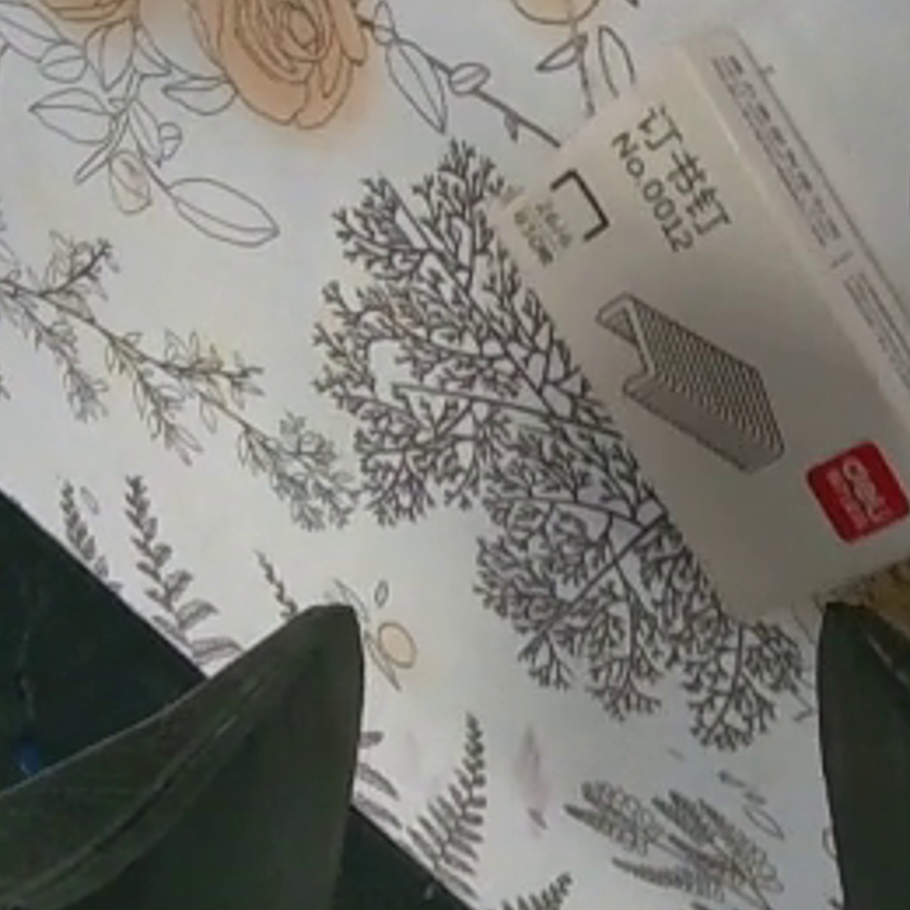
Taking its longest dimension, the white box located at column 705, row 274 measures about 5 centimetres.
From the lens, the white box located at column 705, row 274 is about 14 centimetres away.
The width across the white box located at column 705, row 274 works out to 3 centimetres.
